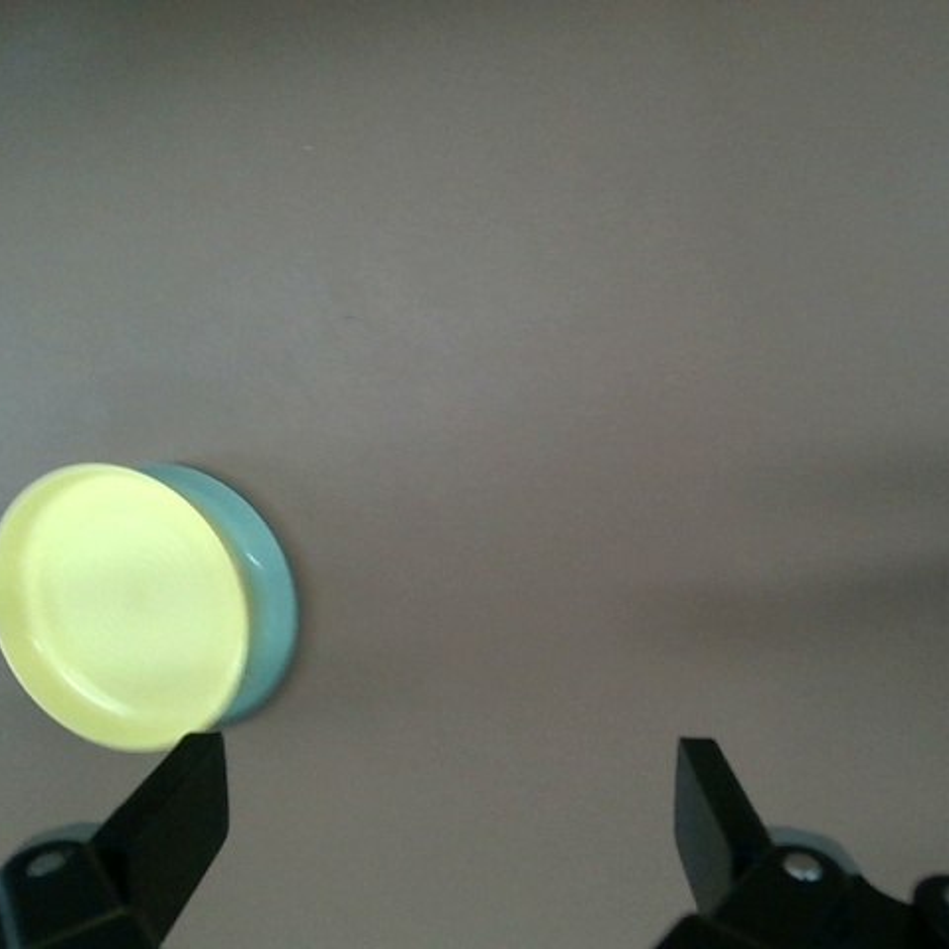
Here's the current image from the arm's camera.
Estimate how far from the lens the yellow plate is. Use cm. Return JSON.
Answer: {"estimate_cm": 48.4}
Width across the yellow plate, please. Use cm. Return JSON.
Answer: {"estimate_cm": 19.0}
